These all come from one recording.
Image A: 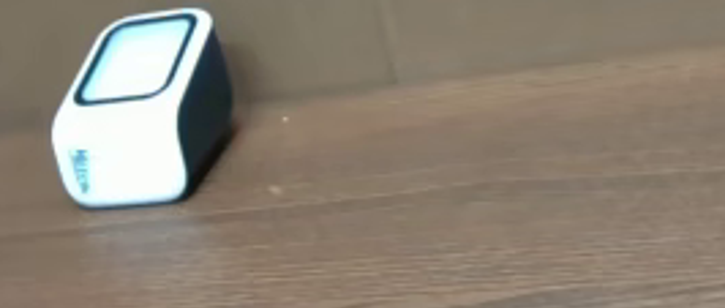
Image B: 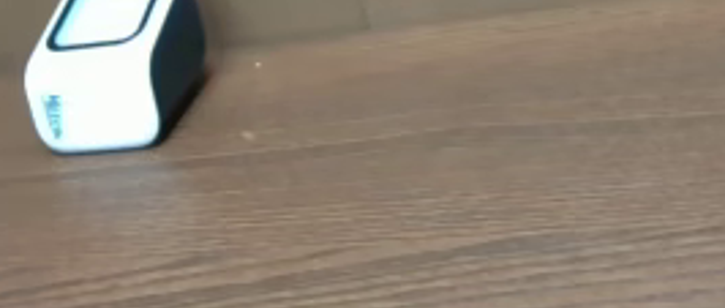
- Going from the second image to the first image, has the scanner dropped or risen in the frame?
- Dropped
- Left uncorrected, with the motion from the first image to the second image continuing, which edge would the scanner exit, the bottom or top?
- Top
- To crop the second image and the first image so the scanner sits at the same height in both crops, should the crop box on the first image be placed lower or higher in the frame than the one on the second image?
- Lower
